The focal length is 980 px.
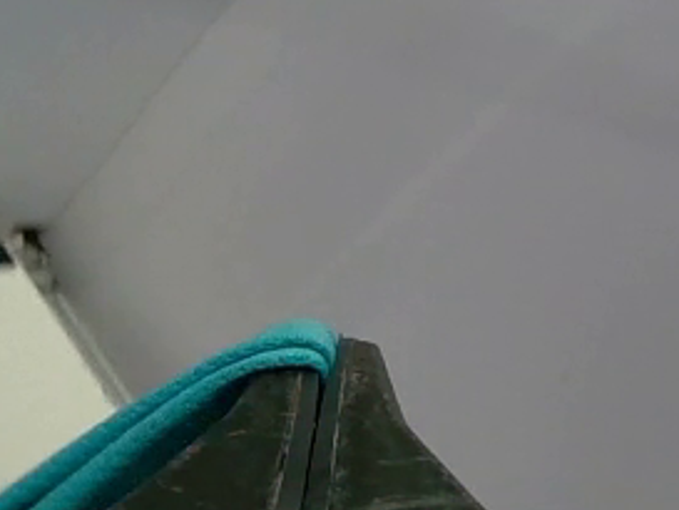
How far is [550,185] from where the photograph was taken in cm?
76.9

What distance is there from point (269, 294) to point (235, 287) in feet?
0.13

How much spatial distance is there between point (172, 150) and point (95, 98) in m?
0.09

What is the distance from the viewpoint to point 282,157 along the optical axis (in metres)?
0.89

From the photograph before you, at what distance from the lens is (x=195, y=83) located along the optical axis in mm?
934

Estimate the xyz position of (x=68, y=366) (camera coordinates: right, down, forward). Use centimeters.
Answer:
(-25.6, 10.6, 93.2)

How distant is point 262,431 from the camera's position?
10.4 centimetres

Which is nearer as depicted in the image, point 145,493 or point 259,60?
point 145,493

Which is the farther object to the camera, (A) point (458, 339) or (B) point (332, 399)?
(A) point (458, 339)

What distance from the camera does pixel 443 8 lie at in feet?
2.62

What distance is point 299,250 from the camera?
89.5 centimetres

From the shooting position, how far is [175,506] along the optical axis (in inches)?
3.31

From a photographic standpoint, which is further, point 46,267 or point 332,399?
point 46,267

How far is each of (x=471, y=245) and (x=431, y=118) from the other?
4.37 inches

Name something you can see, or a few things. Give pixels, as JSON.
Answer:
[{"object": "t-shirt", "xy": [155, 421]}]

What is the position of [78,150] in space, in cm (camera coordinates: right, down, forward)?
(-25.3, -10.1, 95.4)

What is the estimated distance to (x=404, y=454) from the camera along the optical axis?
97 millimetres

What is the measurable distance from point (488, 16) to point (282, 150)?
22.7cm
